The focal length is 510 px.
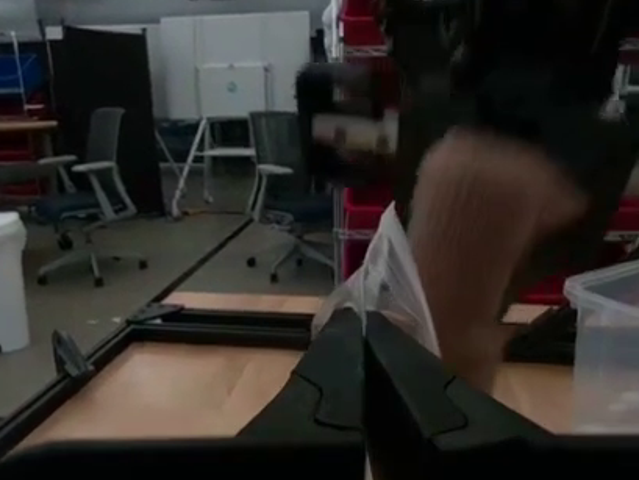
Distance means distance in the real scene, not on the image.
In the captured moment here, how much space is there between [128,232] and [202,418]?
4.220 metres

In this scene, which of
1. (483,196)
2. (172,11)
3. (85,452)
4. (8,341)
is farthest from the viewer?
(172,11)

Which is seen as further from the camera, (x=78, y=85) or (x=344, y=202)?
(x=78, y=85)

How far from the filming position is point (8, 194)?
351.7 centimetres

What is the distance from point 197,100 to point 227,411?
485.7cm

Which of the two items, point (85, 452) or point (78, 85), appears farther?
point (78, 85)

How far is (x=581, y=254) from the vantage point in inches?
7.24

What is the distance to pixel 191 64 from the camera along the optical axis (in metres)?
4.918

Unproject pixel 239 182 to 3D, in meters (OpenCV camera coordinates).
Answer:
(-0.828, -0.601, 5.292)

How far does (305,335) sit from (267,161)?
107.66 inches

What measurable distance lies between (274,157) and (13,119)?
6.219 ft

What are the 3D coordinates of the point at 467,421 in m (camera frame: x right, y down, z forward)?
(0.018, 0.022, 0.061)

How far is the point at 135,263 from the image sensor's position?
3.610 meters

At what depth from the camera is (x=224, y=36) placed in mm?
4821

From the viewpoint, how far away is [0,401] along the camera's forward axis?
1.951m

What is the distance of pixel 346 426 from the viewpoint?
0.061m

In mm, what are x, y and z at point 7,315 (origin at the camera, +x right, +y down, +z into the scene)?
(-1444, 347, 2321)

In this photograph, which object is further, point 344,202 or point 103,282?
point 103,282

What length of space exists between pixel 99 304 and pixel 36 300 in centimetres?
38.2

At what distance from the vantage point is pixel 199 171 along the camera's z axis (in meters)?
5.240

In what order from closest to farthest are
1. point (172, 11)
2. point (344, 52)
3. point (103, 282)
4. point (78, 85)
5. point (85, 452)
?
1. point (85, 452)
2. point (344, 52)
3. point (103, 282)
4. point (78, 85)
5. point (172, 11)

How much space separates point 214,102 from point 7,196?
6.967 ft

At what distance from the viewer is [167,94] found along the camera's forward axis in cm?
501.4
